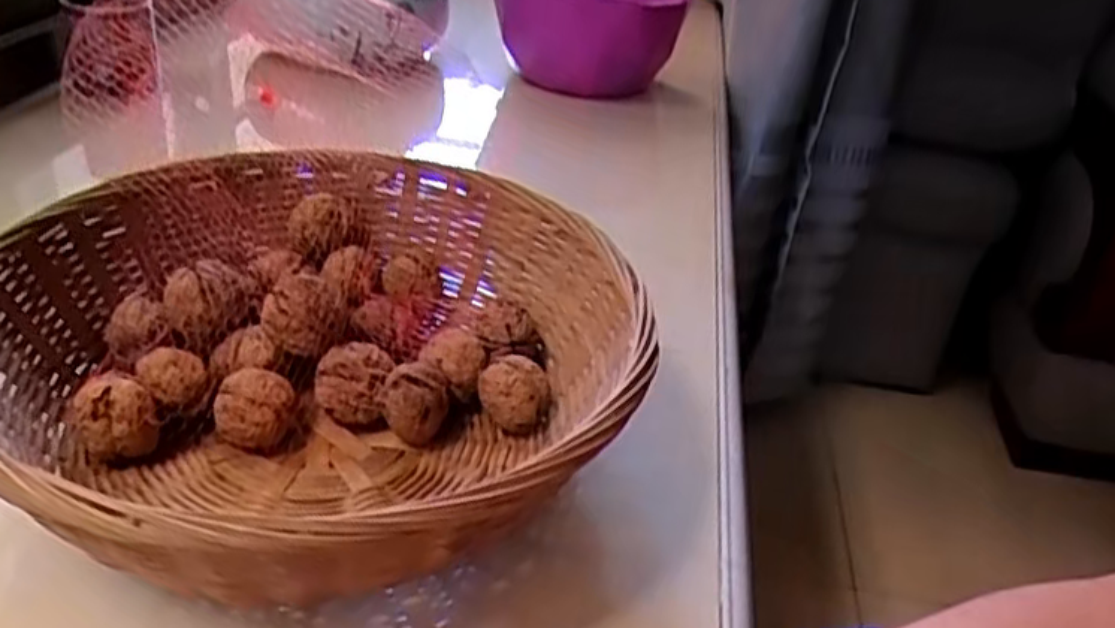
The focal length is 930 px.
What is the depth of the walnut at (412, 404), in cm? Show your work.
Opposite edges: (415, 361), (415, 447)
True size ≈ 3.6 cm
Size in pixels = 447 - 361 = 86 px
Depth = focal length · true size / size in pixels = 930 · 3.6 / 86 = 38.9 cm
